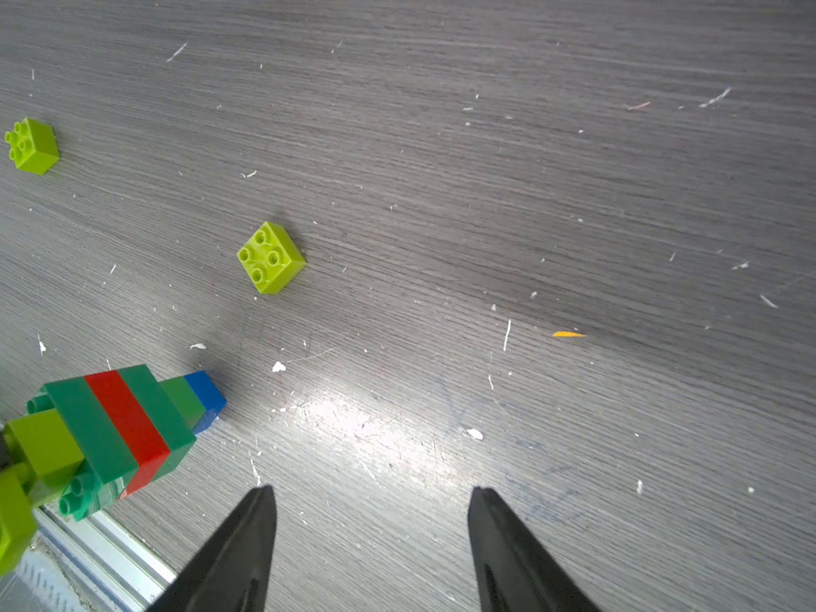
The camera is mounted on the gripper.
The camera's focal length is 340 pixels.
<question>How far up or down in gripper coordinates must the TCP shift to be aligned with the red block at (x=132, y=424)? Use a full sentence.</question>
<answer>The TCP, moving up or down in the gripper's frame to center on the red block at (x=132, y=424), needs to go 5.8 cm down.</answer>
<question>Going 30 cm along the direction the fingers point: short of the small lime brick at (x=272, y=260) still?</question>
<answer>no</answer>
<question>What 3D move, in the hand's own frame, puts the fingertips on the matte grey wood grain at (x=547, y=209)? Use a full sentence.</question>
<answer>Using the gripper's own axes, the move from the fingertips to the matte grey wood grain at (x=547, y=209) is 8.8 cm to the right, 5.0 cm up and 12.5 cm forward.</answer>
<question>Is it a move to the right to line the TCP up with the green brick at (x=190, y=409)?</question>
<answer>no</answer>
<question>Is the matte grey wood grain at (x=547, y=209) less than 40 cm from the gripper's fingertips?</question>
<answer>yes</answer>
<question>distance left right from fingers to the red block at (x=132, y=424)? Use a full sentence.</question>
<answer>With respect to the gripper tips, the lateral displacement of the red block at (x=132, y=424) is 14.6 cm to the left.</answer>
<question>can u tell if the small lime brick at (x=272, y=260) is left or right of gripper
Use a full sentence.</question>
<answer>To line up with the small lime brick at (x=272, y=260), the gripper must shift left.</answer>
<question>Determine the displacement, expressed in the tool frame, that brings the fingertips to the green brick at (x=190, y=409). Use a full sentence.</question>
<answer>In the end effector's frame, the offset from the fingertips to the green brick at (x=190, y=409) is 13.2 cm to the left, 7.5 cm down and 11.9 cm forward.</answer>
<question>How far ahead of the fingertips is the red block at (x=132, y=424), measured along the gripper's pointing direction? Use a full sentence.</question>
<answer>Along where the gripper points, the separation between its tips and the red block at (x=132, y=424) is 8.8 cm.</answer>
